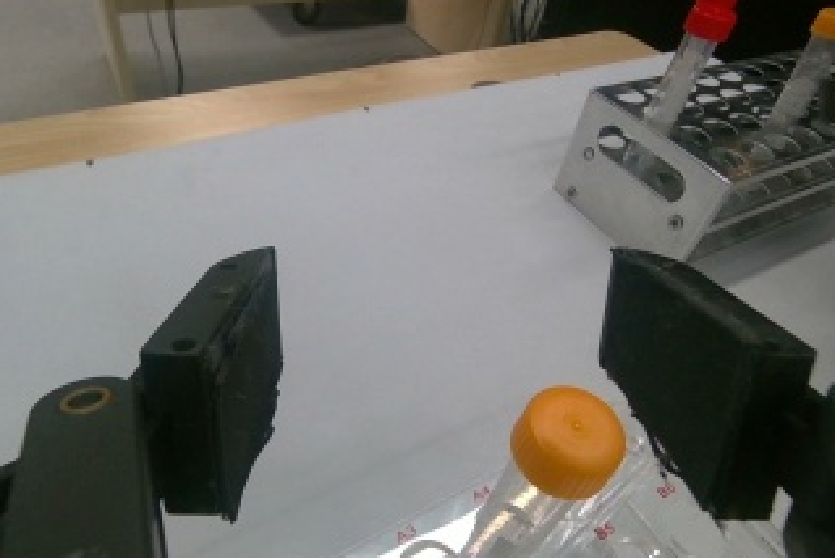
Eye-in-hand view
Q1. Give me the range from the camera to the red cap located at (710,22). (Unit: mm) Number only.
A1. 274

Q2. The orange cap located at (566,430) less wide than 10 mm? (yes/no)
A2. no

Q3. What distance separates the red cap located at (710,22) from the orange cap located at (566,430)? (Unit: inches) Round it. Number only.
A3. 10

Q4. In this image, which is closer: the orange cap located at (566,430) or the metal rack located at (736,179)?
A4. orange cap

